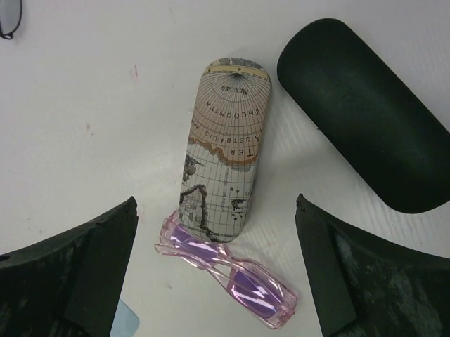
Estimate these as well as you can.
the map-printed case at 233,93 end-to-end length:
15 cm
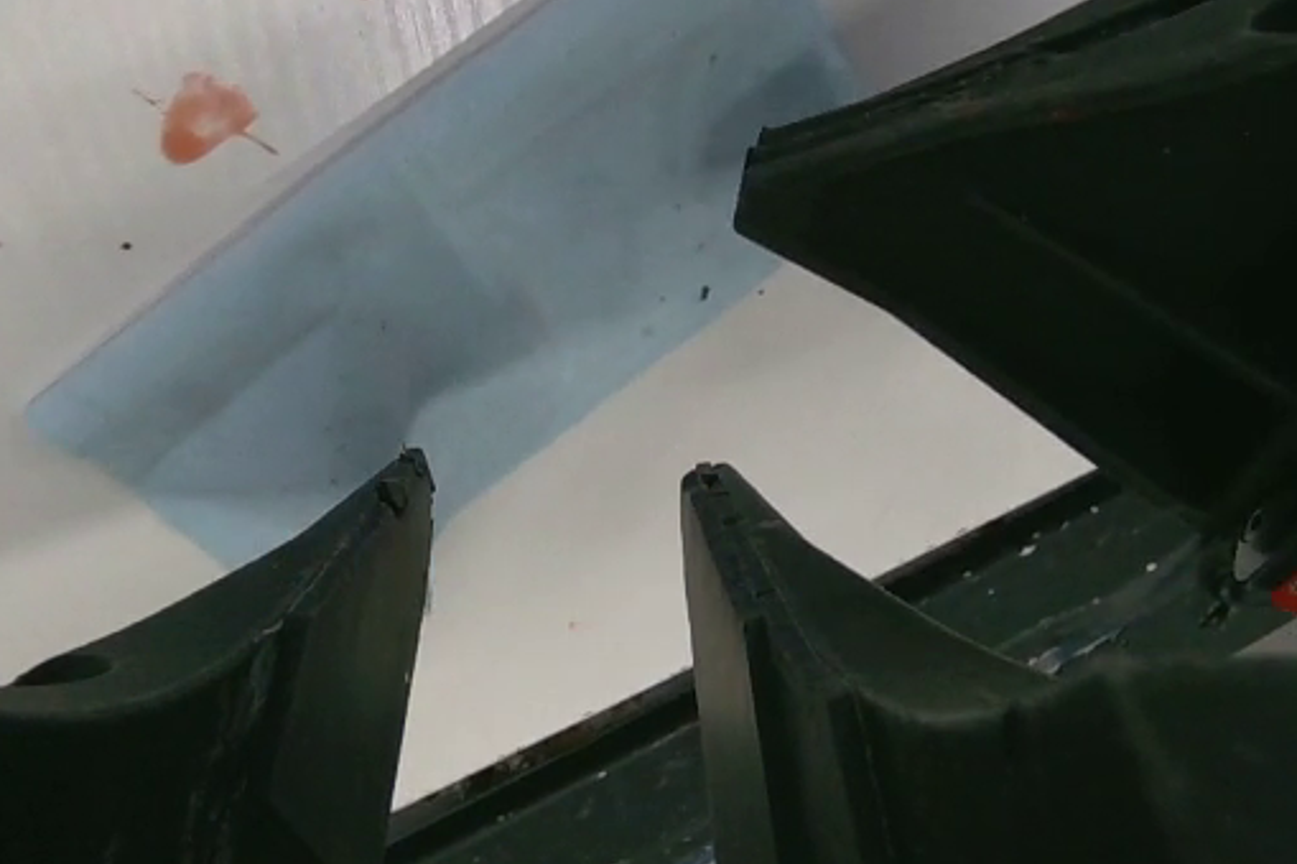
the light blue cloth end-to-end length:
14 cm
